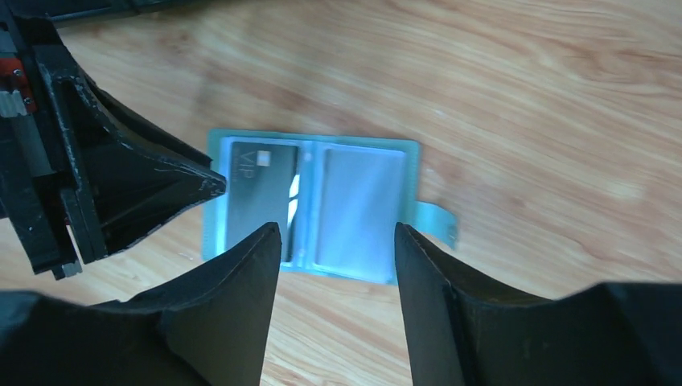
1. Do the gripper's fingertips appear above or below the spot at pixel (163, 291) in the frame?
Above.
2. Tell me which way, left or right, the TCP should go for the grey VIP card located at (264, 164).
Left.
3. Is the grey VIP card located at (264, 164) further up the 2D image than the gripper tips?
Yes.
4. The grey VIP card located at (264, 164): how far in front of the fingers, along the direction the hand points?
0.096 meters.
